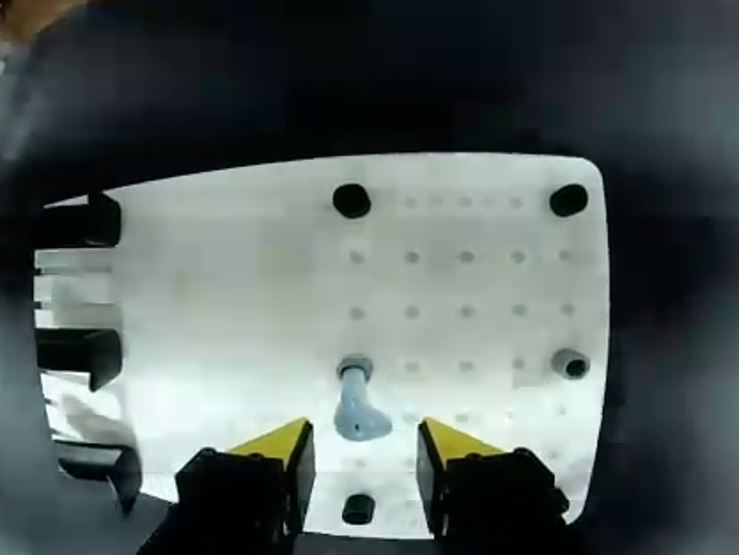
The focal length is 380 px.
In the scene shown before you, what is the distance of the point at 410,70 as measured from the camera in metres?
0.144

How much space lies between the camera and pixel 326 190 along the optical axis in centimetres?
14.0

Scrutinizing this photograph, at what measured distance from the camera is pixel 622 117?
0.132 m

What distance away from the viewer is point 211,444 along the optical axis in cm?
14.4

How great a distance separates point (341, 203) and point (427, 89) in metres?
0.065

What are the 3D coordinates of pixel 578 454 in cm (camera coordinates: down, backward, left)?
(7.3, -12.5, -8.6)

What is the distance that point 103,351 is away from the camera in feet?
0.410

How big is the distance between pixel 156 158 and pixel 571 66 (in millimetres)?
203

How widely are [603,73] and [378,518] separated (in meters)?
0.227

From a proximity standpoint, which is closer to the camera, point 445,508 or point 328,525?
point 445,508

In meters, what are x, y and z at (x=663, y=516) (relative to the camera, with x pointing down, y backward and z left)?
(0.128, -0.123, -0.158)

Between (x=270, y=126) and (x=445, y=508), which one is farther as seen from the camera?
(x=270, y=126)

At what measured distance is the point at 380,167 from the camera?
137mm

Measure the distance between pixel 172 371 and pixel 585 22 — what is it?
261mm

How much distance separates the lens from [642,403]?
0.421 ft

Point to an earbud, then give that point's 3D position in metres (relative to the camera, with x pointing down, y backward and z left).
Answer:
(355, 405), at (0.039, -0.110, 0.004)

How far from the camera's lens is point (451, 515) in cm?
7.2

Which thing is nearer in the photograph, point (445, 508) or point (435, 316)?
point (445, 508)
